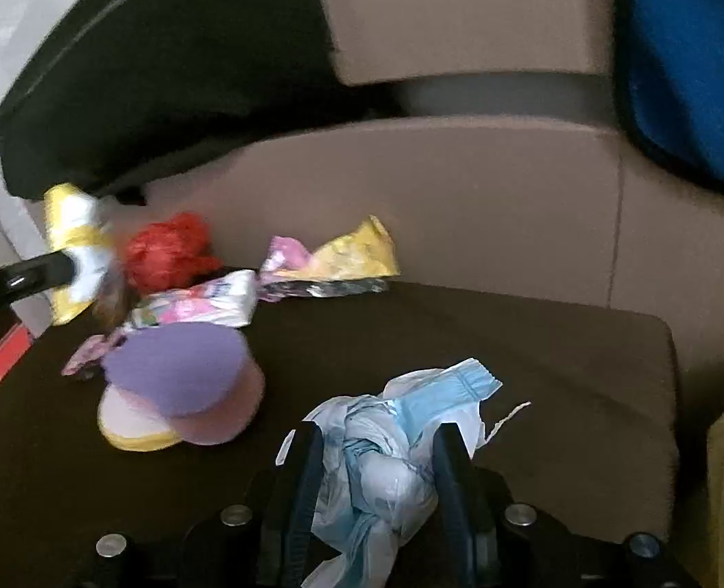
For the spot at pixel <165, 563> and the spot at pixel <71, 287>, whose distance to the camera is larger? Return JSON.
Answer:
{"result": "spot at pixel <71, 287>"}
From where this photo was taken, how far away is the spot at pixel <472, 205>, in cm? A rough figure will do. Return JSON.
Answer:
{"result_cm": 25}
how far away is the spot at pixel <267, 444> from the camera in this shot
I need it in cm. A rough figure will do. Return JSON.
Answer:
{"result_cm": 22}
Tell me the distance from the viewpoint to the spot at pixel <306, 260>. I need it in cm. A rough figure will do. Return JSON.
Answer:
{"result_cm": 33}
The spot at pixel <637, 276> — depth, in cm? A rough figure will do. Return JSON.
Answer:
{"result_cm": 22}
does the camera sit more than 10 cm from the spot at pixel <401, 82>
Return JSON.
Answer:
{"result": true}
